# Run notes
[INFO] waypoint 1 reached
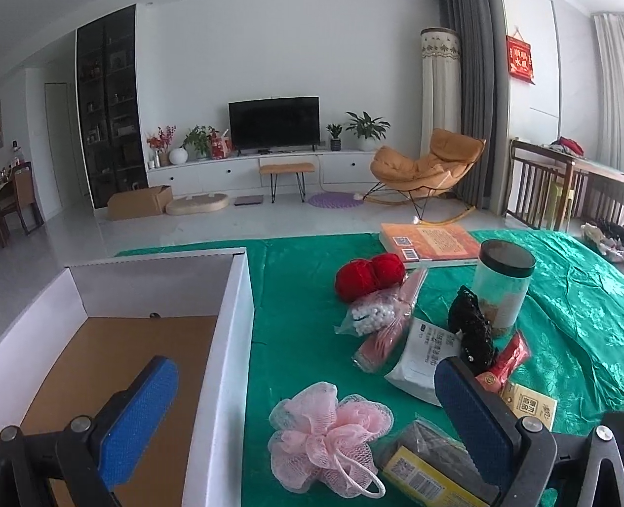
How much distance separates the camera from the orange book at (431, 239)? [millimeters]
594
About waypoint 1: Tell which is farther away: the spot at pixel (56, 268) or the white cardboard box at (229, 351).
spot at pixel (56, 268)
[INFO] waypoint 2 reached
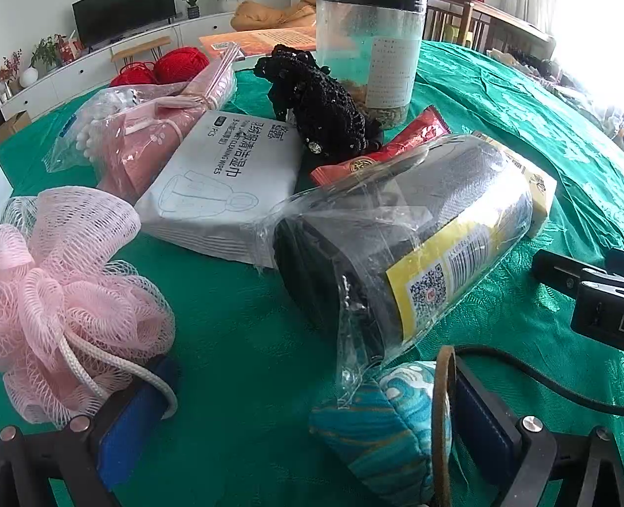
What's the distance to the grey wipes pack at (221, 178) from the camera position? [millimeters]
149
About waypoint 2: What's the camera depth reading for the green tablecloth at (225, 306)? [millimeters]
124
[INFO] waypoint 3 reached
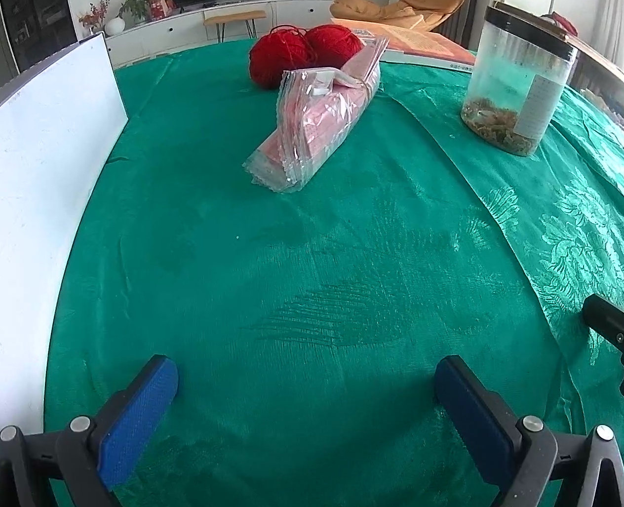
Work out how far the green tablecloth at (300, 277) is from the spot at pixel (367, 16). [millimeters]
1959
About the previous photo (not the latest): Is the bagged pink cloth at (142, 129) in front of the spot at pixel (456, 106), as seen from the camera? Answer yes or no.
yes
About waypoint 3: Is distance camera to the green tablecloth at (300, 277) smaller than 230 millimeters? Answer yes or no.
yes
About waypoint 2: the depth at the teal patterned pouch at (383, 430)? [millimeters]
71
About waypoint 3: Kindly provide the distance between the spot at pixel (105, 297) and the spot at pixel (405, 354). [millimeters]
141
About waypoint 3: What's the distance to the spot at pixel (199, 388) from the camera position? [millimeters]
102
